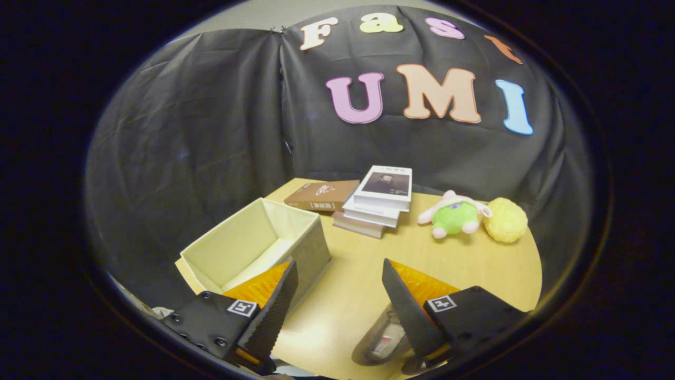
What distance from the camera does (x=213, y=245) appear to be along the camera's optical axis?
0.306m

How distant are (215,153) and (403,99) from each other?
950mm

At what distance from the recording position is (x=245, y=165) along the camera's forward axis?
848mm

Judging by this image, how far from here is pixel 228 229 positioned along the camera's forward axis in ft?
1.119

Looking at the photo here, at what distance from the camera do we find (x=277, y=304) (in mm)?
79

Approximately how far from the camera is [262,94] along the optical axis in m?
0.793

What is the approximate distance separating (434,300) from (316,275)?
0.347m

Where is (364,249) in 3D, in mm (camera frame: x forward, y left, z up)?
(443, -62, -164)

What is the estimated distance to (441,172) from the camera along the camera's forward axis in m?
0.729

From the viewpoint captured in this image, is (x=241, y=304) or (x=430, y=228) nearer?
(x=241, y=304)

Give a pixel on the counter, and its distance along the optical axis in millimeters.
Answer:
(369,285), 335 millimeters

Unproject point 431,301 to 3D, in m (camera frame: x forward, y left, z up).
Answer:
(0.066, -0.047, -0.064)

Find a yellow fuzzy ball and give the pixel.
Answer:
(506, 220)

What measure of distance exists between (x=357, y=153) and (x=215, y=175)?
0.765 metres

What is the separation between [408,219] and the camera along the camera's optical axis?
0.537m

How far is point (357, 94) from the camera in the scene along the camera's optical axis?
738 millimetres

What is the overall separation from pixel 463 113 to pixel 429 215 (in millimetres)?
549

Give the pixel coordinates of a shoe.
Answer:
(384, 338)

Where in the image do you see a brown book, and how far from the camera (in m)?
(321, 195), 0.621 m

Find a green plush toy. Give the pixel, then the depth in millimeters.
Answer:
[454, 215], 396 millimeters

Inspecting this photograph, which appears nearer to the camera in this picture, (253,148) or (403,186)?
(403,186)

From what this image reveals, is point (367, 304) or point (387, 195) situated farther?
point (387, 195)
